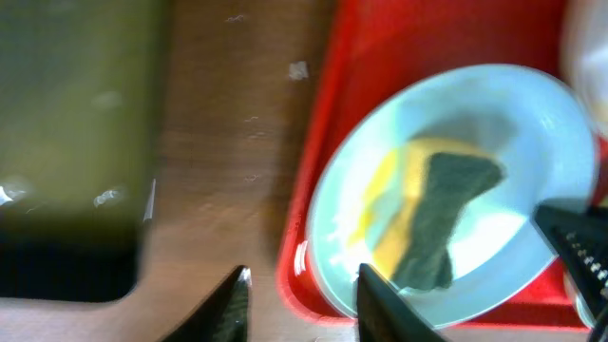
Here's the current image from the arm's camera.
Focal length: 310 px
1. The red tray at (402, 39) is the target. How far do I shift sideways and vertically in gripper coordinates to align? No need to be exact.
The alignment correction needed for the red tray at (402, 39) in the gripper's own frame is 5 centimeters right and 6 centimeters up.
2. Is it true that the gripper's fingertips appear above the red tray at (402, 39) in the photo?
No.
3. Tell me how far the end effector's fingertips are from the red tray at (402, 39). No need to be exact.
The distance from the fingertips to the red tray is 13 centimeters.
